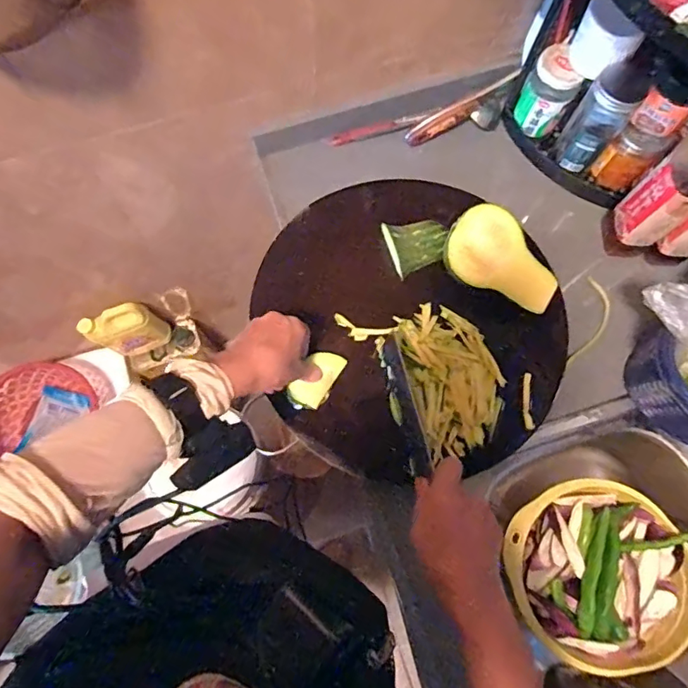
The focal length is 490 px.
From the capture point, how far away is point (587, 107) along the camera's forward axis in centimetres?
58.6

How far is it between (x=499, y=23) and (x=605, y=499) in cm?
64.3

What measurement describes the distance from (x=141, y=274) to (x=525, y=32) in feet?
2.91

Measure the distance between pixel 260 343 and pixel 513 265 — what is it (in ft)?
1.00

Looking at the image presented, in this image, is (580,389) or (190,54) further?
(580,389)

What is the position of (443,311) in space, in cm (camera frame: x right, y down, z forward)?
(12.0, -3.9, 58.9)

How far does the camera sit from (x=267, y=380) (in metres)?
0.45

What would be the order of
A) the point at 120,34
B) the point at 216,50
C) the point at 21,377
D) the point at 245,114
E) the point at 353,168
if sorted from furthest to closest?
the point at 21,377 > the point at 353,168 > the point at 245,114 > the point at 216,50 > the point at 120,34

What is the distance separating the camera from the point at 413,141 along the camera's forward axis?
68.9 centimetres

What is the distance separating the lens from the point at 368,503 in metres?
0.52

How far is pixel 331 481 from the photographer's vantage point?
0.53 meters

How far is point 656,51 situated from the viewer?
1.792 feet

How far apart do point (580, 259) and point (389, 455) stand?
20.94 inches

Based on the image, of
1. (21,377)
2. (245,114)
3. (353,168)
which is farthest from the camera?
(21,377)

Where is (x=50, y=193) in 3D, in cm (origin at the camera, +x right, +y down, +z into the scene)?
(-40.1, -20.6, 66.7)

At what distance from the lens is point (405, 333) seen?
0.56m

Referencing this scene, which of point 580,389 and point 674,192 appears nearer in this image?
point 674,192

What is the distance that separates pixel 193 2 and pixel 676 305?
0.58 meters

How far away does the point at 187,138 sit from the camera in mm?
654

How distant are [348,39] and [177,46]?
0.625ft

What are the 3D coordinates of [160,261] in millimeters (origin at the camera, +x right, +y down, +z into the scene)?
(-419, -189, 1117)

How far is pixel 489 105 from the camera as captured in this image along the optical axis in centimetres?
68.4

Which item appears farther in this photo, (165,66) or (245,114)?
(245,114)
